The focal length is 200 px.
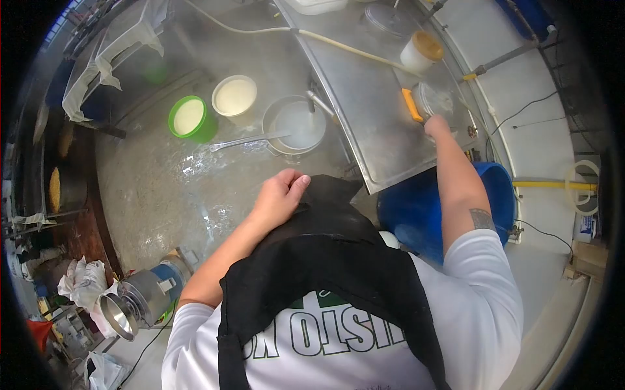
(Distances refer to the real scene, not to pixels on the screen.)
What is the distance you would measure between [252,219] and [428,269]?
0.290m

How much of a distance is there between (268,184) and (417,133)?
616 mm

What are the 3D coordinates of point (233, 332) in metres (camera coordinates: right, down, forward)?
(-0.071, 0.128, 0.151)

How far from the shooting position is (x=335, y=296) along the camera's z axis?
189 mm

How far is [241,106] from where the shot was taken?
107.3 cm

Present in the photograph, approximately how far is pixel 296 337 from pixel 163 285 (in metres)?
1.228

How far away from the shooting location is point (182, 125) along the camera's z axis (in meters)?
1.009

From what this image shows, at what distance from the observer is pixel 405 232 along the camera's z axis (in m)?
1.028

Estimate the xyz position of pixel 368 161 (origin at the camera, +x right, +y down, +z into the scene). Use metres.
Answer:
(0.204, -0.125, 0.645)

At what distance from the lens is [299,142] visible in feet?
3.662

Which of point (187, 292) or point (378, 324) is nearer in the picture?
point (378, 324)

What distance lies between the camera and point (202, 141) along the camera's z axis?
1317mm

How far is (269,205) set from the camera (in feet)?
1.150

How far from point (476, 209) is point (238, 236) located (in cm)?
41.8

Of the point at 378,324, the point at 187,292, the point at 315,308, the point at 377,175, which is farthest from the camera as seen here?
the point at 377,175

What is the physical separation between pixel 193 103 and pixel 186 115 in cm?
8.3

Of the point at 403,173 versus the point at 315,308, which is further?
the point at 403,173

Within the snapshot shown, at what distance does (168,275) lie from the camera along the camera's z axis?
1032 millimetres

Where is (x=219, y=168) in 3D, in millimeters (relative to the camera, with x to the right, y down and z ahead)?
(-642, -222, 1341)

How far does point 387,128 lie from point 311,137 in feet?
1.745

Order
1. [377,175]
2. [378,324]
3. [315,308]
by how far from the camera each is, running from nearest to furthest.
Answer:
[378,324]
[315,308]
[377,175]

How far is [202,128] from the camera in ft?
4.217
